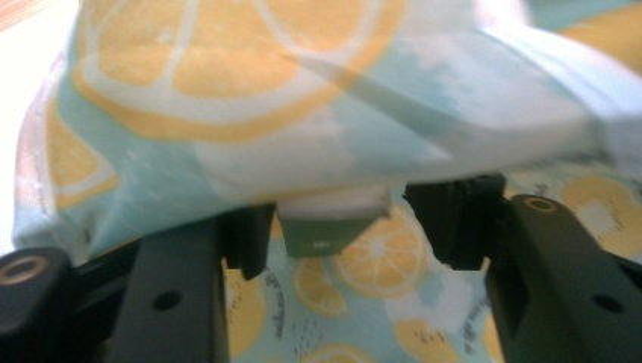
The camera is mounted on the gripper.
The spot at 185,174 has a depth from the camera of 2.8 in.
Judging by eye, the spot at 152,99 is 3.0 in from the camera.
In this image, the depth of the spot at 554,262 is roughly 2.4 in.
Along the camera's viewing axis, the spot at 350,194 is 3.0 in out.
Of the spot at 162,182 and the spot at 441,292, the one sitting further away is the spot at 441,292.
